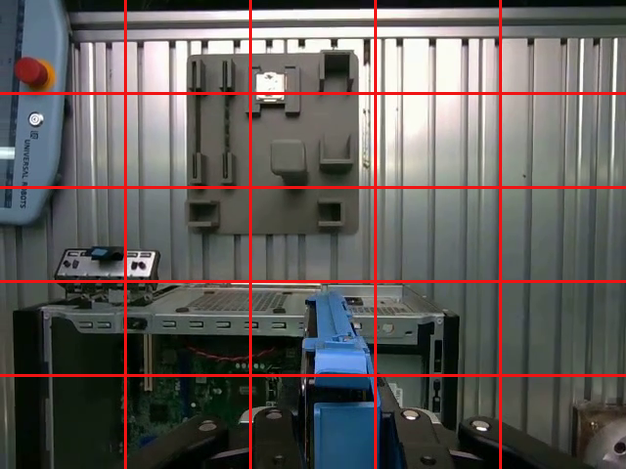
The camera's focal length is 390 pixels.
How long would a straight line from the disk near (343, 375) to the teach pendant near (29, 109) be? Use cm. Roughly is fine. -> 51 centimeters
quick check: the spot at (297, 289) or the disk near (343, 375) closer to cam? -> The disk near (343, 375)
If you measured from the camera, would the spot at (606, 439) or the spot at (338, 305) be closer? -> The spot at (338, 305)
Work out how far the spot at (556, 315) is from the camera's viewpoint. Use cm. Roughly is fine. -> 48 centimeters
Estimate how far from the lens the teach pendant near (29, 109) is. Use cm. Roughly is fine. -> 44 centimeters
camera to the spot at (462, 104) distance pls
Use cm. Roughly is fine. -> 47 centimeters
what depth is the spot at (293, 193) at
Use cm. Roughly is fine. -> 47 centimeters
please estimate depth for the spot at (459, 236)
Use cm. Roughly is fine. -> 48 centimeters
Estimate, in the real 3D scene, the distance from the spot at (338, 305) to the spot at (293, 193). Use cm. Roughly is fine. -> 28 centimeters
